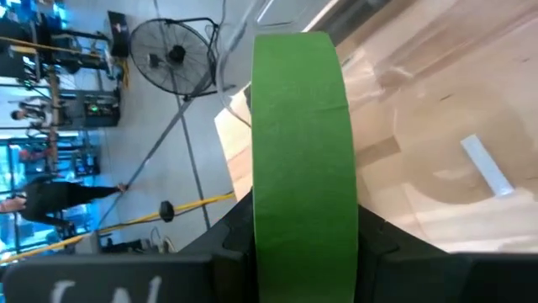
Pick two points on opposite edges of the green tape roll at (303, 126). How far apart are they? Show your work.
Real size ≈ 2.5 cm
Opposite edges: (253, 170), (355, 166)
Size in the image = sqrt((355 - 253)^2 + (170 - 166)^2) = 102 px
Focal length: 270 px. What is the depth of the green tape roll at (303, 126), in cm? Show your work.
Distance from the camera = focal length * real size / size in the image = 270 * 2.5 / 102 = 6.6 cm
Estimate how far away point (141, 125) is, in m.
3.239
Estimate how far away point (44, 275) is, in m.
0.035
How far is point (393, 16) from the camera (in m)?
0.197
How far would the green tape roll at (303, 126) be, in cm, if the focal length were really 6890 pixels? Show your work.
Distance from the camera = focal length * real size / size in the image = 6890 * 2.5 / 102 = 168.9 cm
